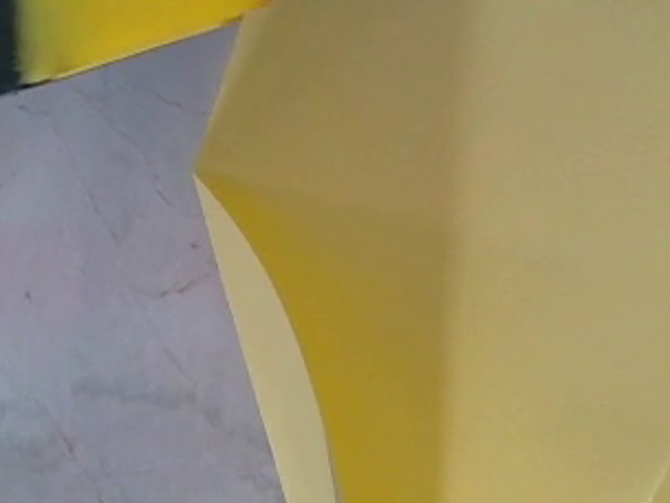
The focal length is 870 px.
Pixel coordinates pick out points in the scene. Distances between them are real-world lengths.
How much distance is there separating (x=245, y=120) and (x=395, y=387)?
0.225 feet

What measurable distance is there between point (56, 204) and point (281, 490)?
0.129 m

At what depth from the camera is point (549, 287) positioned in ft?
0.434

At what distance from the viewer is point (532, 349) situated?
0.135m

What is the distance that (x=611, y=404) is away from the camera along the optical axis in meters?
0.125

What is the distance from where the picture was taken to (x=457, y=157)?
5.74 inches

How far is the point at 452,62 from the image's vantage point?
0.480 ft

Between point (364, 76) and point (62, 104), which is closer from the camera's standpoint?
point (364, 76)

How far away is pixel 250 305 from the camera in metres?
0.189

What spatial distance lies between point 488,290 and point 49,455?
0.590 feet

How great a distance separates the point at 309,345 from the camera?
169 millimetres

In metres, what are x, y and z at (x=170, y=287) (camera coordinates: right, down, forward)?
(-0.041, 0.009, 0.217)

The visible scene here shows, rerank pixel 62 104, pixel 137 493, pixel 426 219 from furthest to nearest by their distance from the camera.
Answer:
pixel 62 104 > pixel 137 493 > pixel 426 219

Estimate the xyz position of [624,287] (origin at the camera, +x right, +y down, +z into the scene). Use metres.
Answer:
(0.041, 0.005, 0.124)

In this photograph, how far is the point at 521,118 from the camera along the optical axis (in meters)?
0.136

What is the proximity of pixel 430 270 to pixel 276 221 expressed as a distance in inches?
1.65

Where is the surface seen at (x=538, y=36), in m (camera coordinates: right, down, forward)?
(0.031, -0.033, 0.134)

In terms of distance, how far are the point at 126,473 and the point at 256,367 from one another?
0.068m

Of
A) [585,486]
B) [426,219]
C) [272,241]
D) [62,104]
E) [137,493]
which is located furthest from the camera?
[62,104]

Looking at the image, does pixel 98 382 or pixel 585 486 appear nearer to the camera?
pixel 585 486

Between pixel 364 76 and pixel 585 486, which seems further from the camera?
pixel 364 76

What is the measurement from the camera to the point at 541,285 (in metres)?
0.133

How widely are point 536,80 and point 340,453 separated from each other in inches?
2.99
